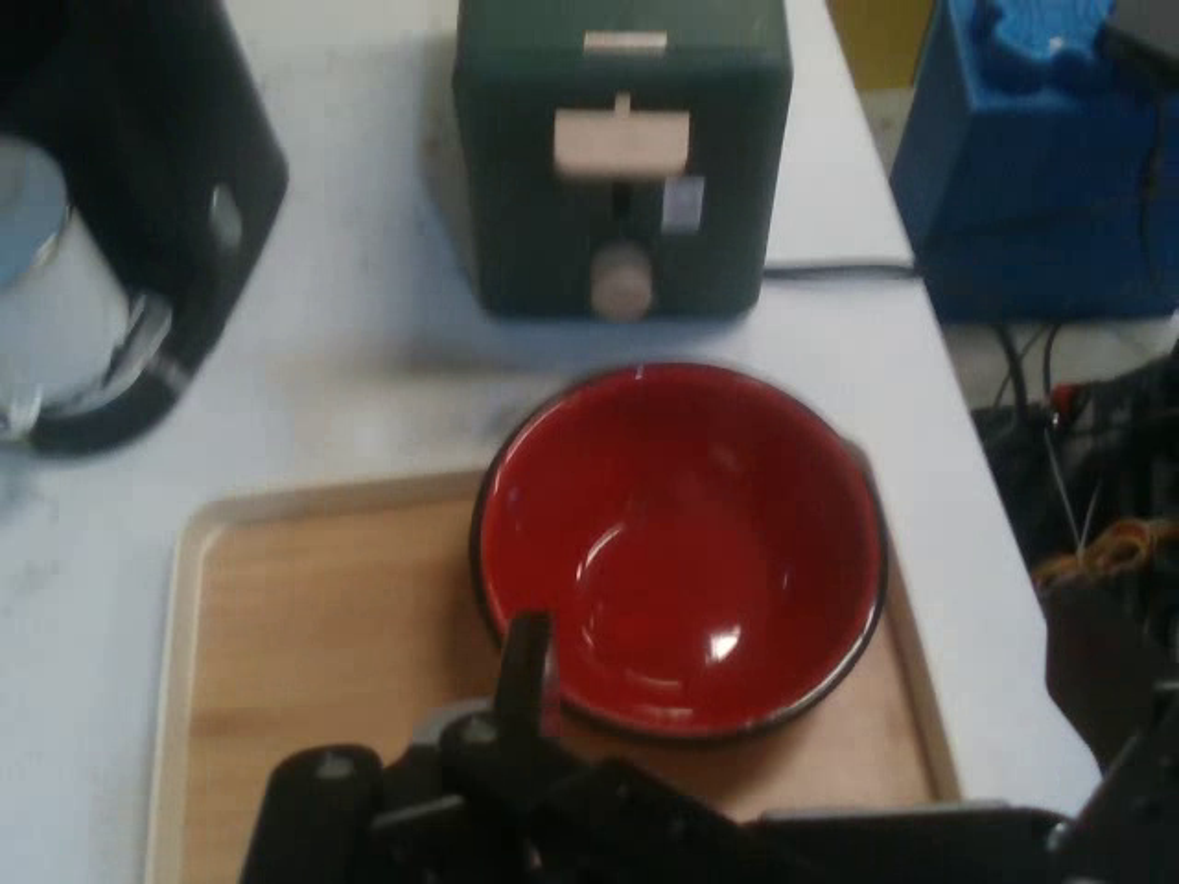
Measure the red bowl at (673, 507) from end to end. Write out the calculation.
Physical size: about 15.4 cm
Edges: (472, 551), (885, 551)
Size in the image = 885 - 472 = 413 px
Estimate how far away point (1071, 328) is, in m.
1.217
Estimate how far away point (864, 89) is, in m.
1.393
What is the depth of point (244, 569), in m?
0.474
